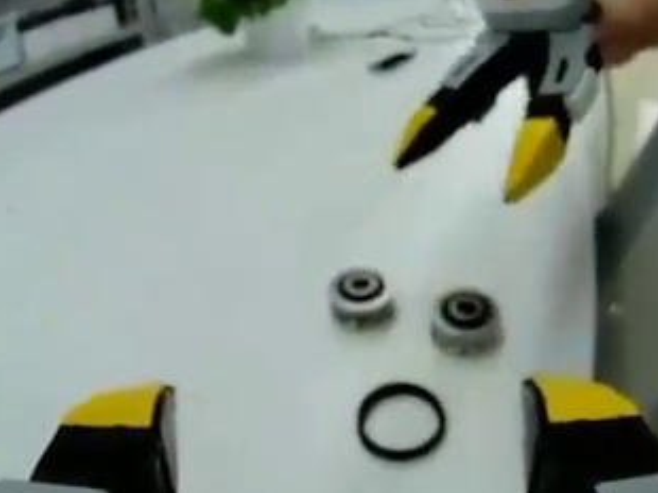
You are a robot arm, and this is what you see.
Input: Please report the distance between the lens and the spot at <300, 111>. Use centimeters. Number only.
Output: 58.8
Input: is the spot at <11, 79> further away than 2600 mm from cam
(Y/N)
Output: N
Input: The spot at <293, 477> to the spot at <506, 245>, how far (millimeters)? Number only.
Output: 223
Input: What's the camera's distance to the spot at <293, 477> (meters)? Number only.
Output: 0.202
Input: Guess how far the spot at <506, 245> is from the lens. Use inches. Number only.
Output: 12.7
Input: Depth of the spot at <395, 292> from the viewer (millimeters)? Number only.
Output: 300
